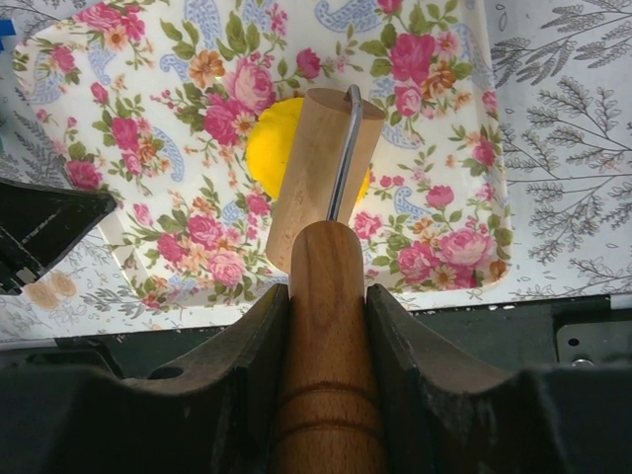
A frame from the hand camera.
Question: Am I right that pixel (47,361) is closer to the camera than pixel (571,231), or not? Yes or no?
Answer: No.

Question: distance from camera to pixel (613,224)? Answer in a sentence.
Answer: The camera sees pixel (613,224) at a depth of 23.0 centimeters.

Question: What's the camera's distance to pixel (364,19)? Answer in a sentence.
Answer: From the lens, pixel (364,19) is about 22.1 centimeters away.

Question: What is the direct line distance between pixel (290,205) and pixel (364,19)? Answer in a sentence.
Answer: The segment joining pixel (290,205) and pixel (364,19) has a length of 10.4 centimeters.

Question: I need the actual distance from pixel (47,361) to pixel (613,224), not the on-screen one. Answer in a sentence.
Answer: Measured point to point, pixel (47,361) and pixel (613,224) are 53.6 centimeters apart.

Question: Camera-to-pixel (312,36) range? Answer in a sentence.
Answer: In camera coordinates, pixel (312,36) has a depth of 23.3 centimeters.

